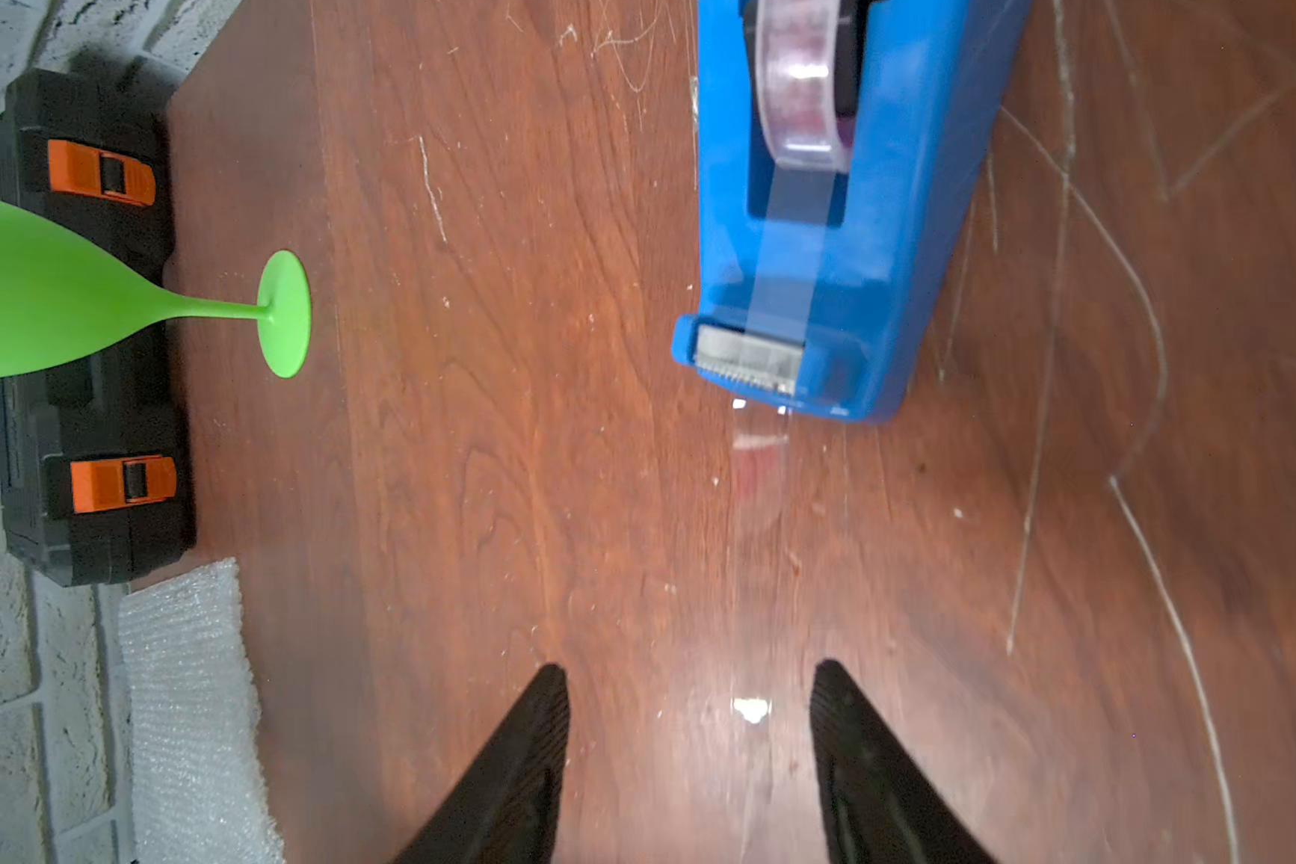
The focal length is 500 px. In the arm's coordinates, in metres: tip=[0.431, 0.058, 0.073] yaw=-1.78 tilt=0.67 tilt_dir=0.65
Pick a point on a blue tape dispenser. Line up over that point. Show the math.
Blue tape dispenser: pixel (854, 65)
Where the gripper would land: (797, 591)
Error right in the image ≈ 0.025 m
Error up in the image ≈ 0.105 m
Image right, in the arm's axes = (cos(yaw), sin(yaw)) = (cos(-1.78), sin(-1.78)) = (-0.208, -0.978)
Image up, in the arm's axes = (-sin(yaw), cos(yaw)) = (0.978, -0.208)
Move = error right × image right + error up × image up = 0.025 × (-0.208, -0.978) + 0.105 × (0.978, -0.208) = (0.097, -0.046) m
New position = tip + move = (0.431, 0.058) + (0.097, -0.046) = (0.528, 0.012) m
Length of the move = √(0.097² + (-0.046)²) = 0.107 m
Lined up before the move (within 0.02 m)? 0.107 ≥ 0.02, so no
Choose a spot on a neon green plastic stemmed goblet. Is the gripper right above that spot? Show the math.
Neon green plastic stemmed goblet: pixel (107, 292)
Where the gripper would land: (797, 591)
Error right in the image ≈ -0.330 m
Error up in the image ≈ 0.092 m
Image right, in the arm's axes = (cos(yaw), sin(yaw)) = (cos(-1.78), sin(-1.78)) = (-0.208, -0.978)
Image up, in the arm's axes = (-sin(yaw), cos(yaw)) = (0.978, -0.208)
Move = error right × image right + error up × image up = -0.330 × (-0.208, -0.978) + 0.092 × (0.978, -0.208) = (0.159, 0.304) m
New position = tip + move = (0.431, 0.058) + (0.159, 0.304) = (0.590, 0.362) m
Length of the move = √(0.159² + 0.304²) = 0.343 m
Lined up (within 0.02 m)? 0.343 ≥ 0.02, so no
